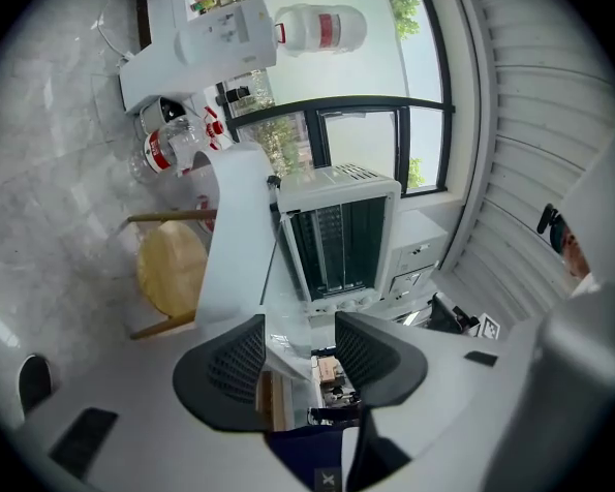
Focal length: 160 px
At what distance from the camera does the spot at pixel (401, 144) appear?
1.222m
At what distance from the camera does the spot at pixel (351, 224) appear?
0.556m
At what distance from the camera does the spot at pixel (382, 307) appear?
1.463m
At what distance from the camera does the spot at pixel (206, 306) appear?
0.123m
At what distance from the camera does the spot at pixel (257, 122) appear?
1.028m
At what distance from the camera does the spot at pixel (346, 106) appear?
0.972m
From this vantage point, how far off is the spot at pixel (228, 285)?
0.136m
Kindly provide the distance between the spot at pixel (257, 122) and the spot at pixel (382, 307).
2.055m
